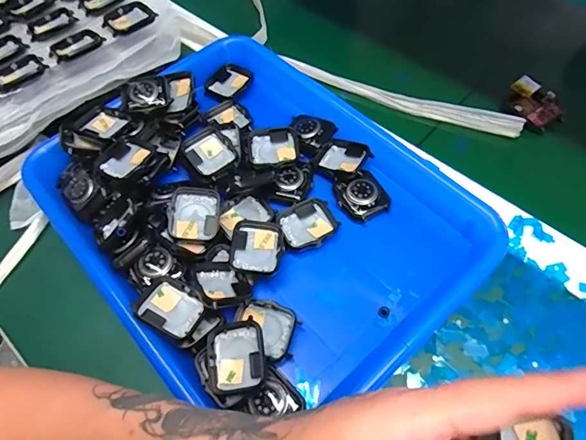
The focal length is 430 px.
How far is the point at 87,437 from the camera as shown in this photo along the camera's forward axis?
21.4 cm

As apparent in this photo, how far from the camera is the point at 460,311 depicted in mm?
313

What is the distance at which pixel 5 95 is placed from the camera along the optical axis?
1.254 feet

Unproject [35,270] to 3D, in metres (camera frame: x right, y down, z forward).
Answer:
(-0.214, 0.042, 0.358)

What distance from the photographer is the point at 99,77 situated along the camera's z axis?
0.415m

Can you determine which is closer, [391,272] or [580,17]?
[391,272]

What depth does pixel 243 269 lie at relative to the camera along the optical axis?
0.314 metres

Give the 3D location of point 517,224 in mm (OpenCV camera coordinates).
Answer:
(179, 3, 345)

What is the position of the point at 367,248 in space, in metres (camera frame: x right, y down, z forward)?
(0.058, 0.022, 0.340)

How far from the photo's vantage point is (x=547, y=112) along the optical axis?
0.393m

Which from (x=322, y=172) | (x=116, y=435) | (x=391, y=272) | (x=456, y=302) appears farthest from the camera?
(x=322, y=172)

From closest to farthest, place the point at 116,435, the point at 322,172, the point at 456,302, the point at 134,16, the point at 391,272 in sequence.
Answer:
the point at 116,435 < the point at 456,302 < the point at 391,272 < the point at 322,172 < the point at 134,16

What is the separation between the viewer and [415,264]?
1.072ft

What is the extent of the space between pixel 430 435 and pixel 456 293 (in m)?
0.142

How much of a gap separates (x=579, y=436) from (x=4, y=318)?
419 mm

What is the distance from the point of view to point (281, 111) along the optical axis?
0.410 m

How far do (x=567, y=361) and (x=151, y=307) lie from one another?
0.283 meters

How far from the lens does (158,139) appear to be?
388 millimetres

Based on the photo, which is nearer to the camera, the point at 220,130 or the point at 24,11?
the point at 220,130

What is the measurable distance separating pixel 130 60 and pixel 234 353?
30.6cm

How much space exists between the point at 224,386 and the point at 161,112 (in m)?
0.245

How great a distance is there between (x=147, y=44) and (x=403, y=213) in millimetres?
299
